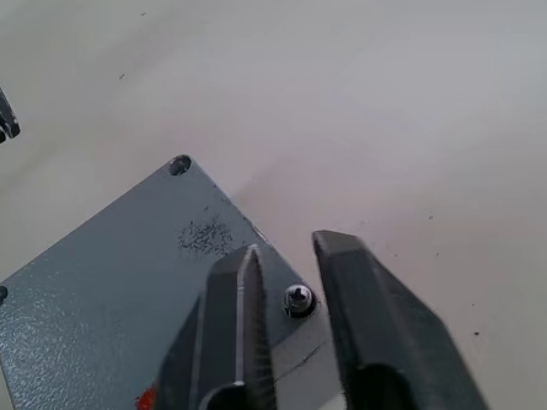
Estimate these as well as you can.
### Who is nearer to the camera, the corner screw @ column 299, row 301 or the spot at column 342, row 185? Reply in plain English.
In this photo, of the corner screw @ column 299, row 301 and the spot at column 342, row 185, the one closer to the camera is the corner screw @ column 299, row 301.

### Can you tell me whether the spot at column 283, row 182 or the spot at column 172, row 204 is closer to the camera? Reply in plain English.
Of the spot at column 283, row 182 and the spot at column 172, row 204, the camera is closer to the spot at column 172, row 204.

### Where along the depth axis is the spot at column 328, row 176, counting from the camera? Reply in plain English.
The camera is separated from the spot at column 328, row 176 by 200mm.

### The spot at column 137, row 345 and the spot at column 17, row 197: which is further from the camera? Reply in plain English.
Between the spot at column 137, row 345 and the spot at column 17, row 197, the greater distance from the camera belongs to the spot at column 17, row 197.

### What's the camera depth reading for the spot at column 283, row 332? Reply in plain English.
From the viewpoint of this photo, the spot at column 283, row 332 is 109mm away.

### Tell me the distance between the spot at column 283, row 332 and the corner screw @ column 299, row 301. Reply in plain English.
Between the spot at column 283, row 332 and the corner screw @ column 299, row 301, the distance is 8mm.

